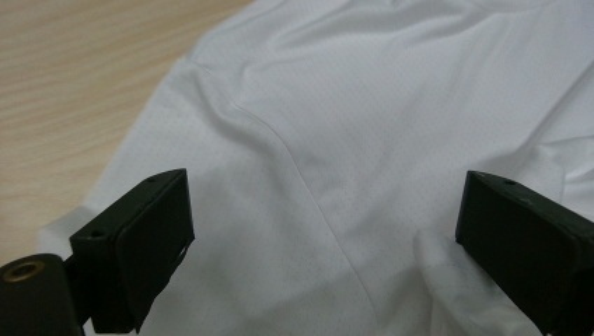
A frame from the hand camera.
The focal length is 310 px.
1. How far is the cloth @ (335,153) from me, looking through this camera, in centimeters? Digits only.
13.7
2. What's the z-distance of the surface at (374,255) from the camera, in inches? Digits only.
4.7
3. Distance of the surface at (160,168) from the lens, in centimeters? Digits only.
12.5
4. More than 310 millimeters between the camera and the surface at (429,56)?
no
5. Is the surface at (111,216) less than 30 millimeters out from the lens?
no
